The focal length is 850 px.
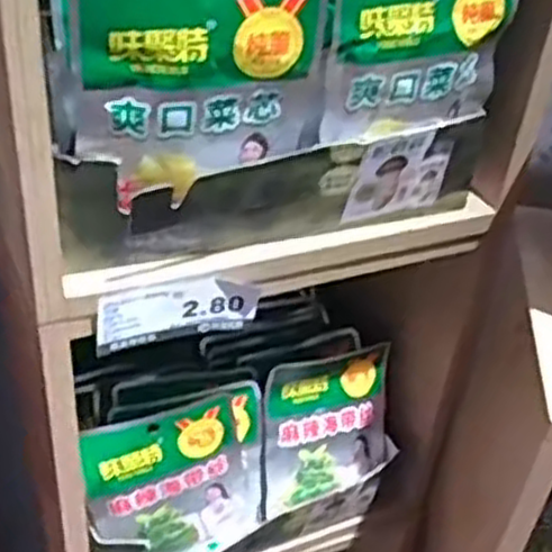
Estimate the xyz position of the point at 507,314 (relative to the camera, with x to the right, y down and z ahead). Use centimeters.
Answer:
(14.2, 2.4, 51.4)

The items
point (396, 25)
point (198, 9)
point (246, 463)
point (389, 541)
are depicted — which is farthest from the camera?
point (389, 541)

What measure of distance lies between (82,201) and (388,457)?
367 mm

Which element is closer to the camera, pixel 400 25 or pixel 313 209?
pixel 400 25

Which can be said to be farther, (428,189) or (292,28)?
(428,189)

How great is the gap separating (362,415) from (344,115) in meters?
0.299

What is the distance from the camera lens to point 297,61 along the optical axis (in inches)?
15.36

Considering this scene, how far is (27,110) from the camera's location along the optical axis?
0.362m

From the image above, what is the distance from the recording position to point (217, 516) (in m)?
0.612

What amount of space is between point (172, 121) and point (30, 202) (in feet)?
0.241

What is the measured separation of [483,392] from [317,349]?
157 mm

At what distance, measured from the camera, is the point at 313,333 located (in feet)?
2.283

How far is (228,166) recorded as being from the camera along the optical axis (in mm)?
421

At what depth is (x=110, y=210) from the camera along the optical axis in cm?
42.4

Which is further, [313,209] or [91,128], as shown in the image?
[313,209]

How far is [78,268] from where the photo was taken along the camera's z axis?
0.444 metres

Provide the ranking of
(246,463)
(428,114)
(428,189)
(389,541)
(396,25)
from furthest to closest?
(389,541), (246,463), (428,189), (428,114), (396,25)

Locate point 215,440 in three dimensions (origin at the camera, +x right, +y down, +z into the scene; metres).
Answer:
(-0.041, 0.110, 0.566)

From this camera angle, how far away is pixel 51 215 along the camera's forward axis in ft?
1.294

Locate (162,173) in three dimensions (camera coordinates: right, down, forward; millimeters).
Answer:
(-54, -49, 410)

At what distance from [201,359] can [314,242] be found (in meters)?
0.194

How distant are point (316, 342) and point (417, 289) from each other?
10.5 cm

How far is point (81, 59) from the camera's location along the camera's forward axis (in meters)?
0.358
